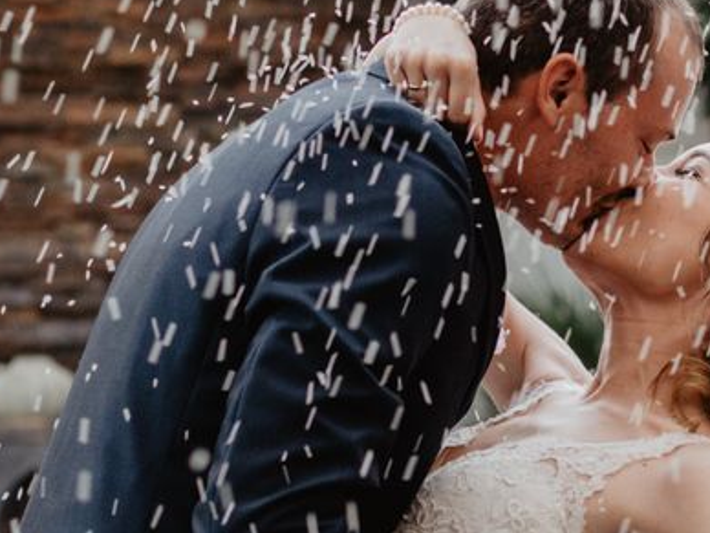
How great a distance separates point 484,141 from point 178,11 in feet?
22.1

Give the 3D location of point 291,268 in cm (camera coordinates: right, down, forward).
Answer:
(-5, 0, 149)

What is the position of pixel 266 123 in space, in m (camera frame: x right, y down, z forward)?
(-0.07, -0.12, 1.63)

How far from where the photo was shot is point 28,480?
23.2 feet

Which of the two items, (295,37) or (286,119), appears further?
(295,37)

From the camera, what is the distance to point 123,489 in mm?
1586

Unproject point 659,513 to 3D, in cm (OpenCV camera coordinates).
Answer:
(32, 26, 197)

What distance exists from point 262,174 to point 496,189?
417 mm

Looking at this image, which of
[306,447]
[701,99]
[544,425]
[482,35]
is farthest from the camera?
[701,99]

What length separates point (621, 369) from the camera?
2.22 m

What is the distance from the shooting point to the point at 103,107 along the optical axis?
8289 mm

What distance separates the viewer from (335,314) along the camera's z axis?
4.78ft

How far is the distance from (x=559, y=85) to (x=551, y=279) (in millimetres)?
5903

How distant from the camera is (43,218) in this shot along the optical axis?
322 inches

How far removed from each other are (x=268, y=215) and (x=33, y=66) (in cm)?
696

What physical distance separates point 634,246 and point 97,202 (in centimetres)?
621

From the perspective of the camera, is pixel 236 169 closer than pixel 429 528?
Yes

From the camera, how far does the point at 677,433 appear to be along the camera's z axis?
2054 mm

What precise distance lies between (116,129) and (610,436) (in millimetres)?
6330

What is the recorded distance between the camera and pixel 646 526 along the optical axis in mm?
1983

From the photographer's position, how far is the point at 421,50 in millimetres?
1683

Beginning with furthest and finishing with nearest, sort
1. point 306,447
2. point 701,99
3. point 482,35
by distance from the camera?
point 701,99 → point 482,35 → point 306,447
